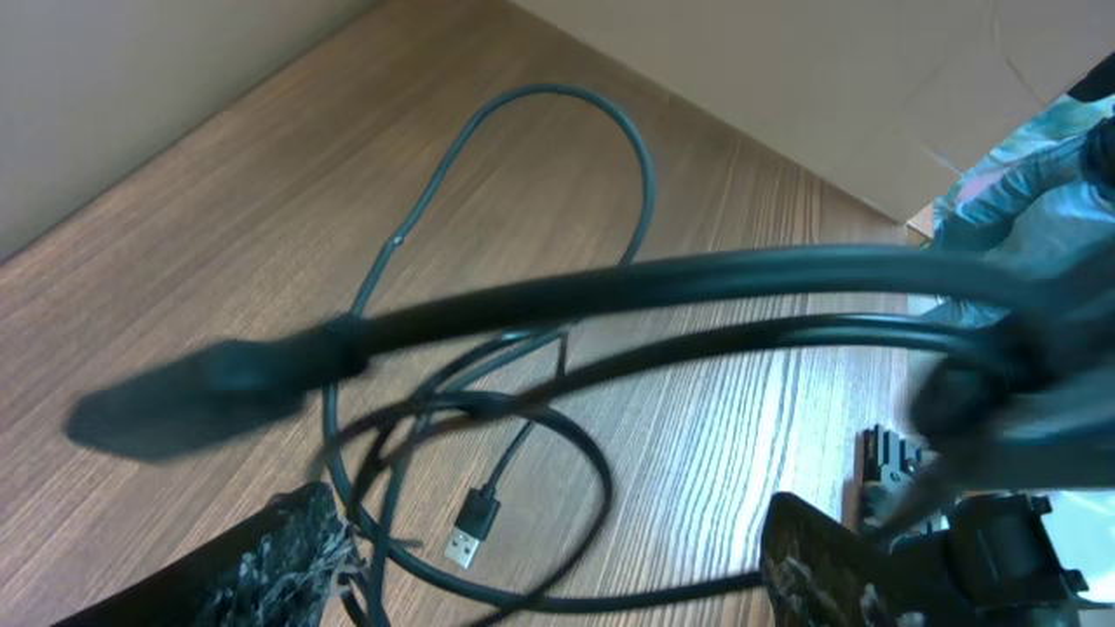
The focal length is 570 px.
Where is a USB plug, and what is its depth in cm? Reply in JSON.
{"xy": [478, 512], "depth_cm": 43.1}
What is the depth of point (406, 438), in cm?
44.3
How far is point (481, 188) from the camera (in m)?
0.604
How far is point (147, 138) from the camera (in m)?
0.497
